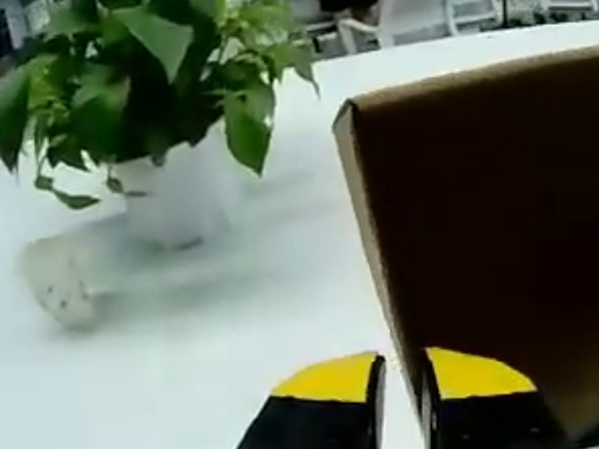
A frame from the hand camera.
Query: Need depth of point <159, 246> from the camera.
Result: 49.9 cm
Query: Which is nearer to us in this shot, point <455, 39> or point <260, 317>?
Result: point <260, 317>
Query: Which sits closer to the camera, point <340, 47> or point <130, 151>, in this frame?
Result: point <130, 151>
